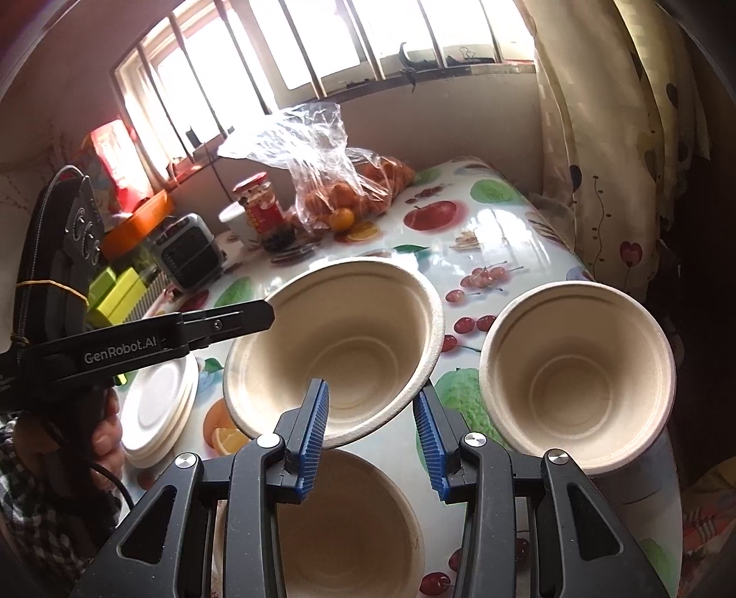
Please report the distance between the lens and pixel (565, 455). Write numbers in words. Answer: Sixty-three millimetres.
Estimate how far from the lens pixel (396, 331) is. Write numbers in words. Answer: One hundred seventy-nine millimetres.
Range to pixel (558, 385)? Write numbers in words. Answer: One hundred sixty-three millimetres.
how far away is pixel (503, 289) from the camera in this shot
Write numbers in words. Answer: Two hundred forty-nine millimetres.
